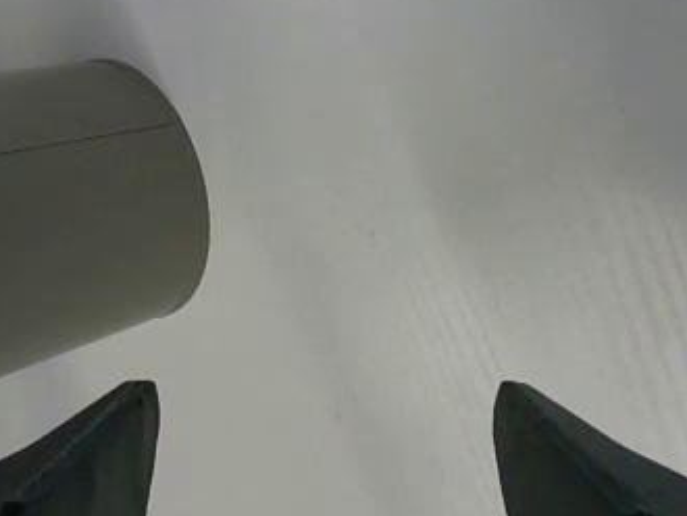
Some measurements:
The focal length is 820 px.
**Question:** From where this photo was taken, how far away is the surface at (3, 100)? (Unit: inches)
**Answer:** 10.3

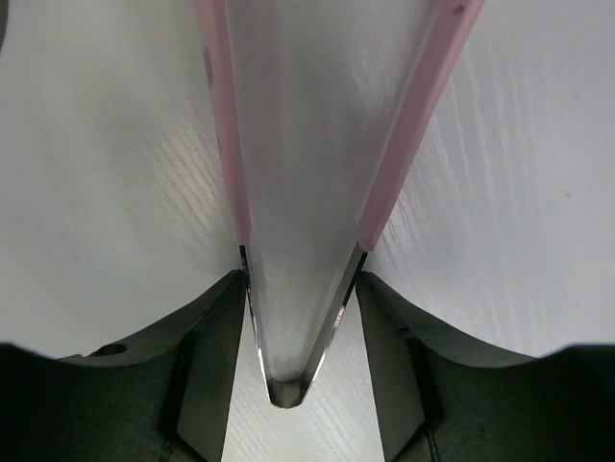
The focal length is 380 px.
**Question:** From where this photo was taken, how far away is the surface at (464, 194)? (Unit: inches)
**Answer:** 5.5

